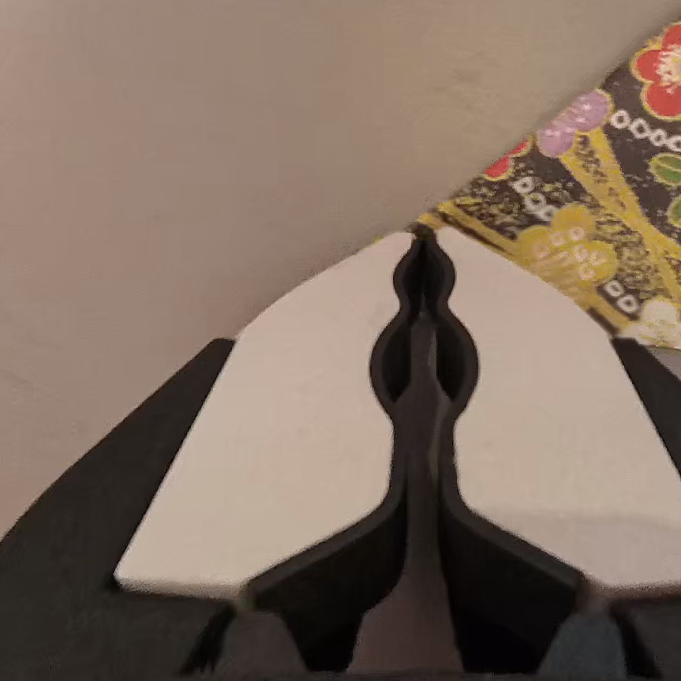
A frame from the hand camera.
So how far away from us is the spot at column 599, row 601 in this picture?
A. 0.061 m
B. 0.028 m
A.

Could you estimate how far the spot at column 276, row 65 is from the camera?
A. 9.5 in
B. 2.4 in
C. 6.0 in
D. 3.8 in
C.

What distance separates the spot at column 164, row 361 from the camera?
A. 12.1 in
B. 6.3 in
B.

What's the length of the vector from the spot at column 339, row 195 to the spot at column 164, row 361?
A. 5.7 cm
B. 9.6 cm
A.

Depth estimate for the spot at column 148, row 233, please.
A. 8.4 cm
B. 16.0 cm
B.

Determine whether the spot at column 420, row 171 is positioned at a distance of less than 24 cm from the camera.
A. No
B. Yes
B.

